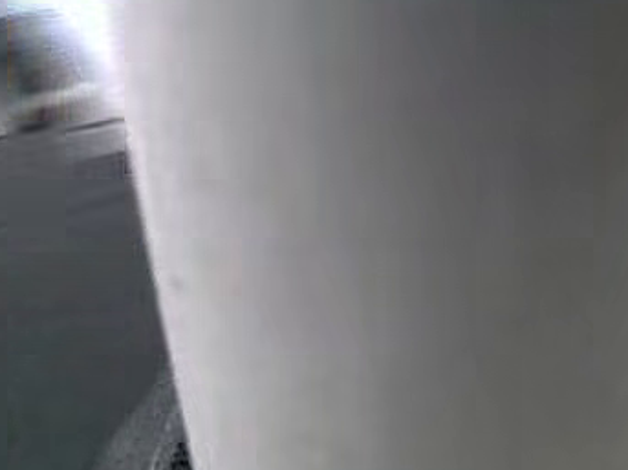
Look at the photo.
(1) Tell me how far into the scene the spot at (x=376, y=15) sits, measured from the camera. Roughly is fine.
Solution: 37 mm
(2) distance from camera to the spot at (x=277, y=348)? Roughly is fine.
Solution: 50 mm
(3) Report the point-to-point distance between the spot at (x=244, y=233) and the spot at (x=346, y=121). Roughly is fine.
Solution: 11 mm
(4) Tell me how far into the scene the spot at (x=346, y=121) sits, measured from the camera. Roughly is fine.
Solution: 40 mm
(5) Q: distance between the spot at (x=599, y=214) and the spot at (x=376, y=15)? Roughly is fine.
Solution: 16 mm
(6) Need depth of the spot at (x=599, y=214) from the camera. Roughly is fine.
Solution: 40 mm
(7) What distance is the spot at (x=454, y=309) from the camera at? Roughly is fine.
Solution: 44 mm
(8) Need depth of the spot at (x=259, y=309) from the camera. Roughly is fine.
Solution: 49 mm
